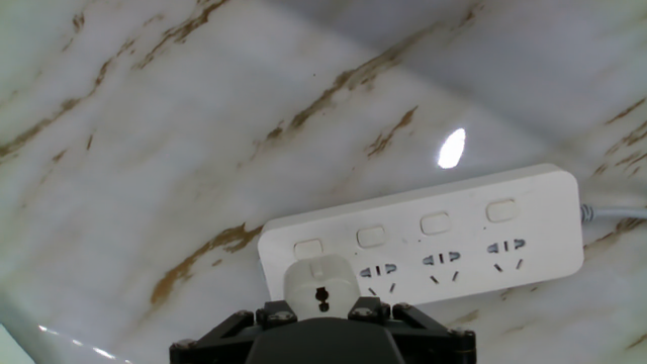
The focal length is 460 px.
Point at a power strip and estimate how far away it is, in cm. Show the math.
Location: (477, 236)
Endpoints: (412, 191), (434, 300)
Apparent size = sqrt((434 - 412)**2 + (300 - 191)**2) = 111 px
Real size ~ 7.6 cm
Depth = focal length * real size / apparent size = 460 * 7.6 / 111 = 31.5 cm
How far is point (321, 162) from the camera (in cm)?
31.6
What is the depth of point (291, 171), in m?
0.317
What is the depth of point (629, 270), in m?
0.335
